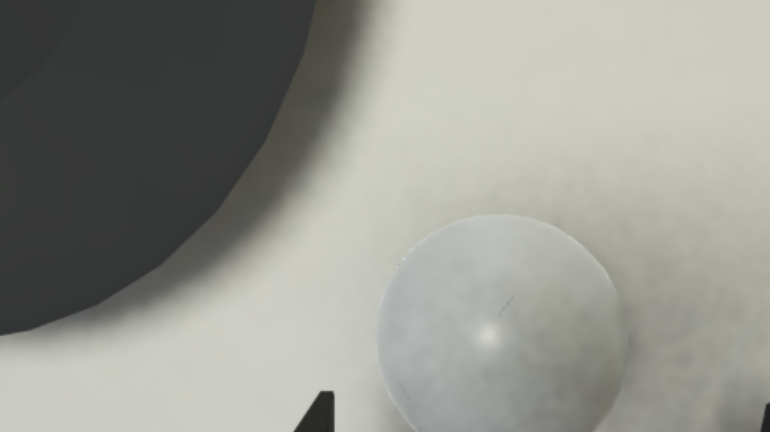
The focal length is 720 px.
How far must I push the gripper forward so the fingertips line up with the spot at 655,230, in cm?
2.3 centimeters.
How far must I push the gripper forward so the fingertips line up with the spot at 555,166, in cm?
2.3 centimeters.
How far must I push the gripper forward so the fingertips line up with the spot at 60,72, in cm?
2.3 centimeters.
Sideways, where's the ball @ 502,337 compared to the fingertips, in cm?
Left: 1.1 centimeters.
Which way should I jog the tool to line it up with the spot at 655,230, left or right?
Right.
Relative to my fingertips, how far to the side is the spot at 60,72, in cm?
Left: 8.7 centimeters.
